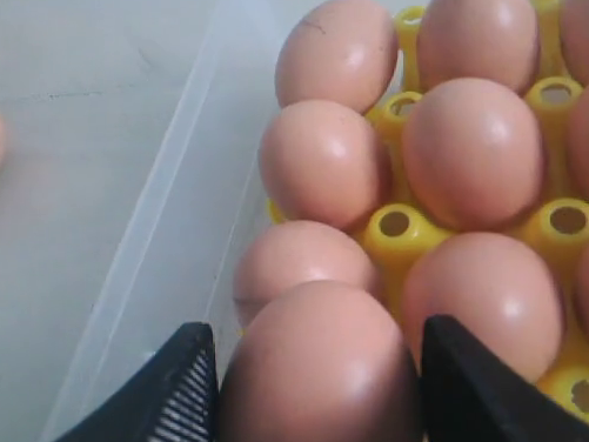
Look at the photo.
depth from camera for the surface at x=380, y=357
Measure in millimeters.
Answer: Maybe 104 millimeters.
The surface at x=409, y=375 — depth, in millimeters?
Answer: About 108 millimeters.
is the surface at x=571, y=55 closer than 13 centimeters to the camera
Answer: nope
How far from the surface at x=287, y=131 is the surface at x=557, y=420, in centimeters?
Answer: It's about 11.8 centimeters.
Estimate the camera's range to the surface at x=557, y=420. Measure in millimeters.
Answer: I'd say 79 millimeters.
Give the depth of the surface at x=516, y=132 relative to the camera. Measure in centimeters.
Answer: Somewhere near 16.3 centimeters.
